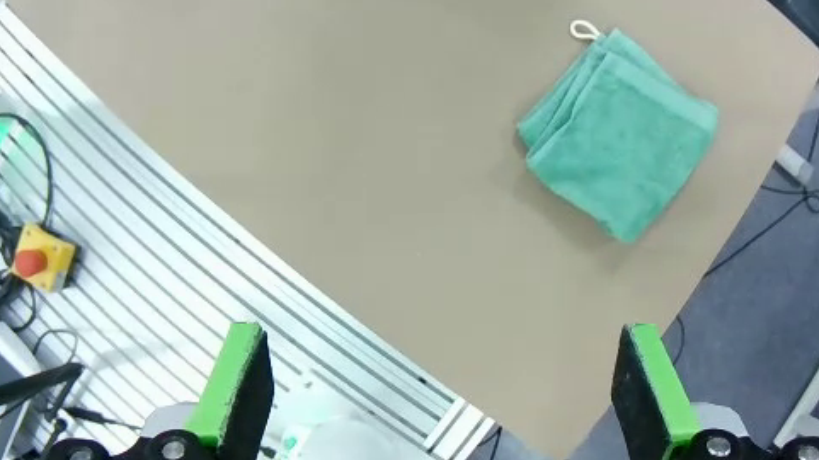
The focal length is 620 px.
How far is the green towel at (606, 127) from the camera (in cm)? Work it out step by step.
Actual size ≈ 17.3 cm
Opposite edges: (555, 86), (680, 186)
Apparent size = √((680 − 555)² + (186 − 86)²) = 160 px
Depth = focal length × actual size / apparent size = 620 × 17.3 / 160 = 67.0 cm
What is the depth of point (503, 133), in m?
0.664
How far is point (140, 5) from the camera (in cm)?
67.2
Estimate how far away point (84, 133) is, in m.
0.792
